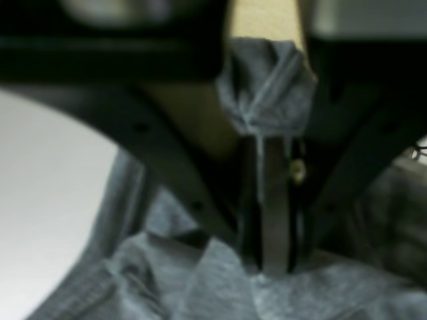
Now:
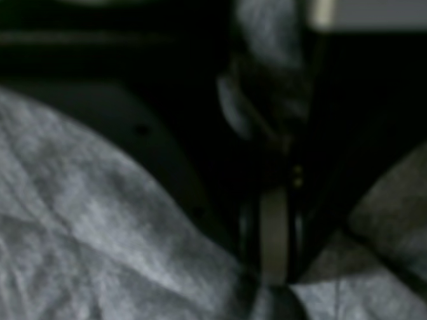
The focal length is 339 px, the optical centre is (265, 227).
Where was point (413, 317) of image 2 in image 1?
out of view
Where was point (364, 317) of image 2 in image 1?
out of view
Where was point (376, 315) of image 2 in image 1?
out of view
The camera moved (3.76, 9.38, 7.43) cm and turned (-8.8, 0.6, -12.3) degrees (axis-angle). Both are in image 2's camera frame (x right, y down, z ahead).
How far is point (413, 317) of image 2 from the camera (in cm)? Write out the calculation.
Match in image 1: out of view, so can't triangulate
Depth ≈ 11.0 cm
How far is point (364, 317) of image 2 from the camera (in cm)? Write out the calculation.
Match in image 1: out of view, so can't triangulate
Depth ≈ 11.0 cm
